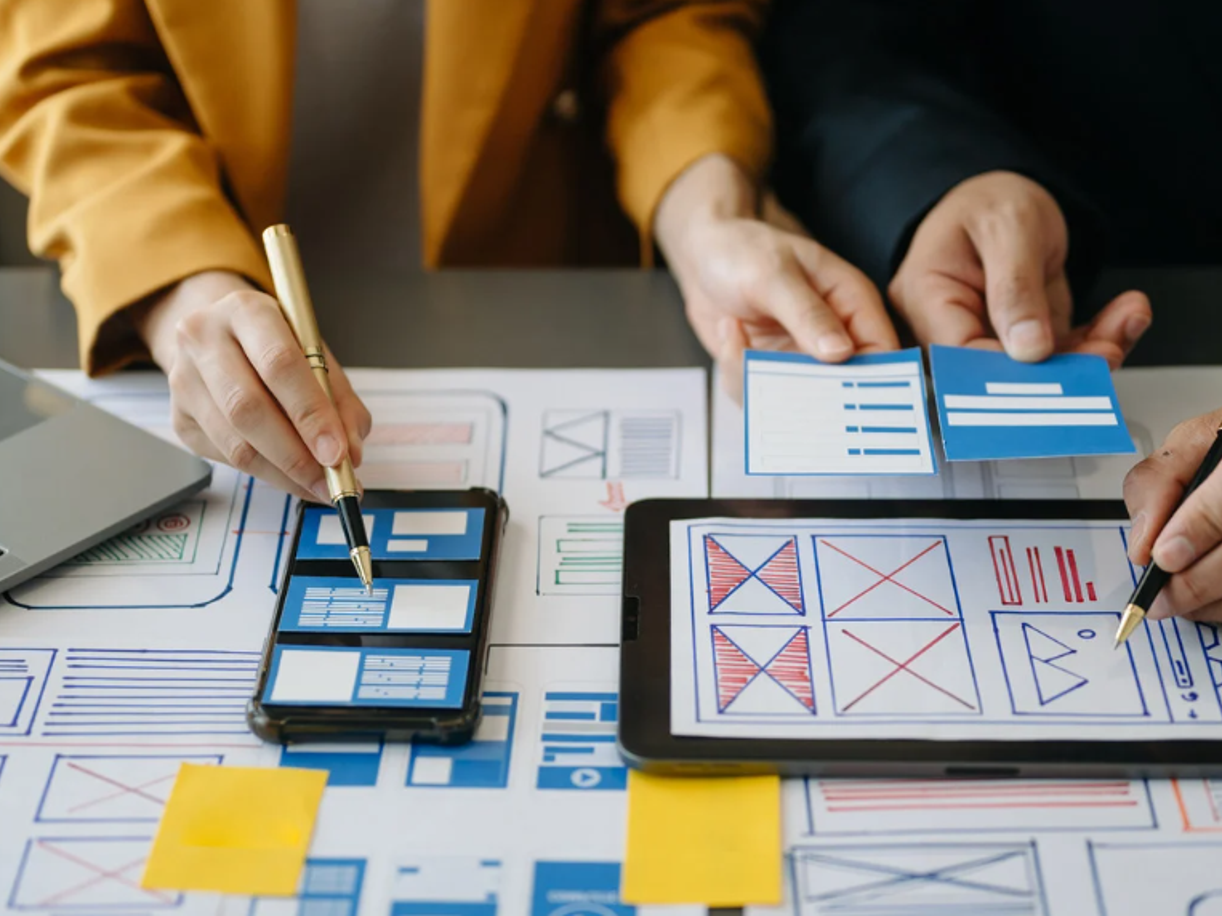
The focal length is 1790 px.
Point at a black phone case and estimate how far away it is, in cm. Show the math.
Location: (386, 716)
Edge pixels: (301, 740), (498, 497)
Span in pixels = √((498 - 301)² + (740 - 497)²) = 313 px
True span ≈ 10.3 cm
Depth = focal length × true span / span in pixels = 1790 × 10.3 / 313 = 58.9 cm
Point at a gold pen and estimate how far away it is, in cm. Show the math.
Location: (314, 357)
Edge pixels: (276, 226), (365, 586)
Span in pixels = √((365 - 276)² + (586 - 226)²) = 371 px
True span ≈ 13.9 cm
Depth = focal length × true span / span in pixels = 1790 × 13.9 / 371 = 67.1 cm
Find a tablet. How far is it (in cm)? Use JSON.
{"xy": [937, 650], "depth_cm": 61.0}
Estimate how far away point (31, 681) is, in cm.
60.9
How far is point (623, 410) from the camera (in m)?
0.74
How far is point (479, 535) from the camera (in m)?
0.66
